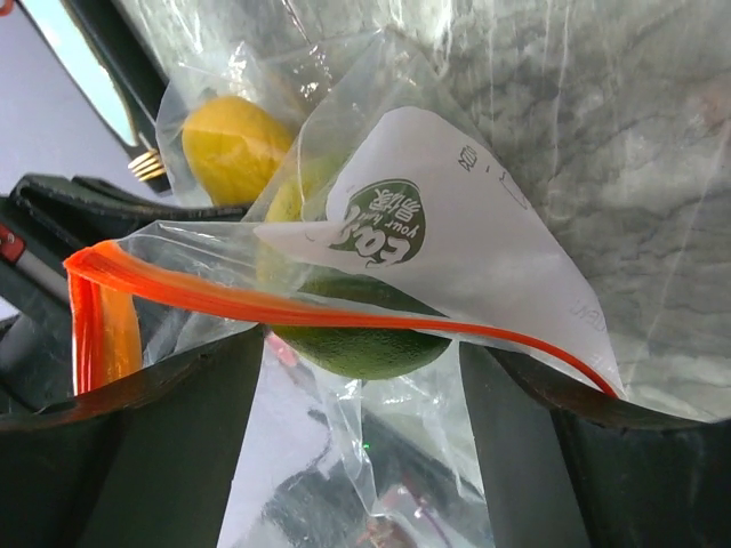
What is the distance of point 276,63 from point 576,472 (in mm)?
188

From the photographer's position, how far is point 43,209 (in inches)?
6.09

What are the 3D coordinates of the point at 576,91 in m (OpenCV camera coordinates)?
(0.046, -0.041, 0.101)

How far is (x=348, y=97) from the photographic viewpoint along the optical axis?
152 mm

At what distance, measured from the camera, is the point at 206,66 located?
238mm

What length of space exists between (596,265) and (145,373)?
11.9cm

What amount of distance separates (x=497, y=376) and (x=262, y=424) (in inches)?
27.16

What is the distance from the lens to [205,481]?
3.94 inches

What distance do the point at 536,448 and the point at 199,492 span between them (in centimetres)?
7.2

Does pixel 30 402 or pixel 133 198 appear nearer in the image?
pixel 30 402

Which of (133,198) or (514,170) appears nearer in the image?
(514,170)

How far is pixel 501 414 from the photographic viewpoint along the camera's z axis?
9.8 centimetres

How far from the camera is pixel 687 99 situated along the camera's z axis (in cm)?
8.5

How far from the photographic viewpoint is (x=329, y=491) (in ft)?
1.573

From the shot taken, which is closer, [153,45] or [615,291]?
[615,291]

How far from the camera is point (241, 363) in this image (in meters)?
0.126

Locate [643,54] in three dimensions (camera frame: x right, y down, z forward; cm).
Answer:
(5.2, -4.2, 8.6)

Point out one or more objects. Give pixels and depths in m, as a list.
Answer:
- zip strip [286,306]: 0.105 m
